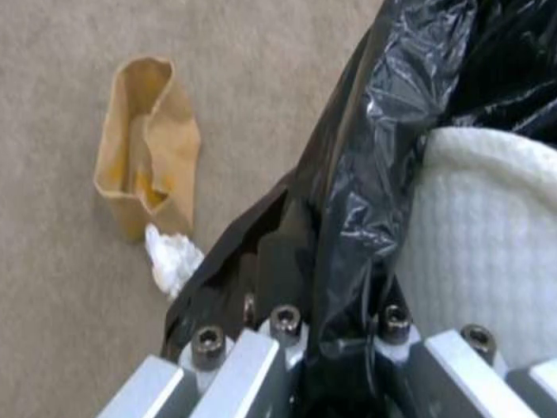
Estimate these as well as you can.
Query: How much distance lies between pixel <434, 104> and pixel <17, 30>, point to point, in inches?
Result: 23.5
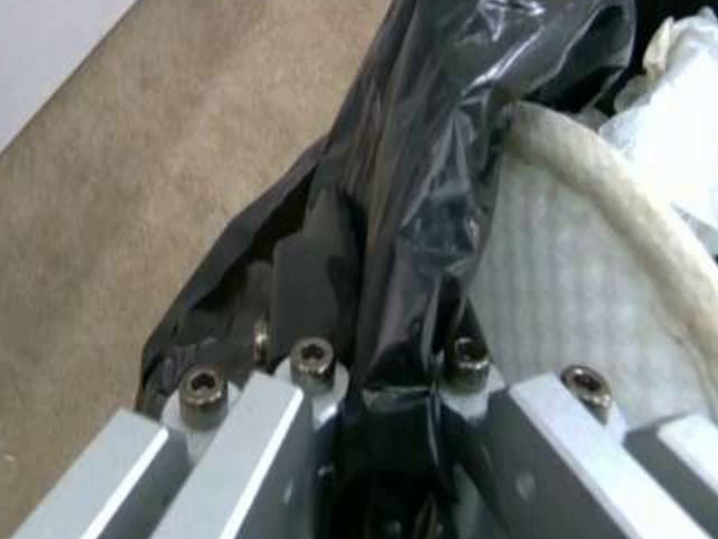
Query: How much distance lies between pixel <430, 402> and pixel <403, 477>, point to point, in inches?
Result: 0.4
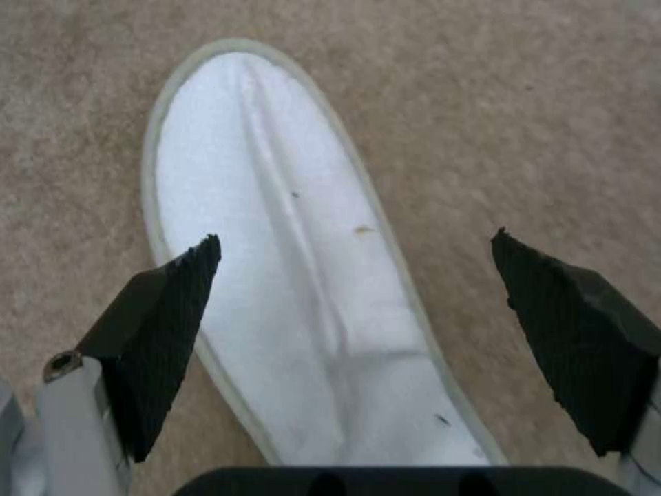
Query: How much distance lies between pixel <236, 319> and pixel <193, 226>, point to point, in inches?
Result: 1.8
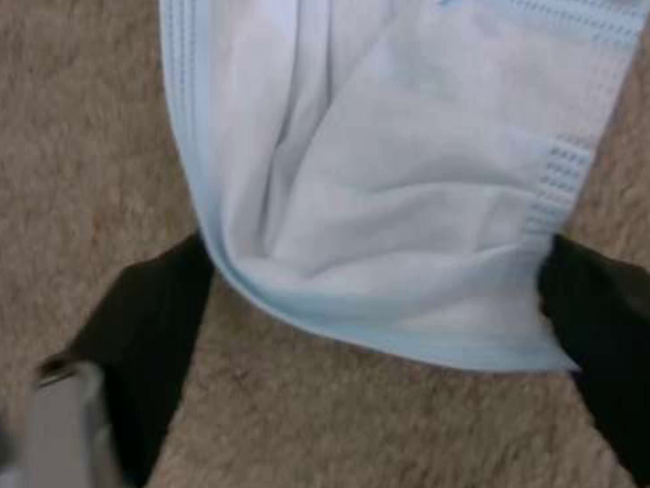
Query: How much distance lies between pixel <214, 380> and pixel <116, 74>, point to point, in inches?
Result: 3.0
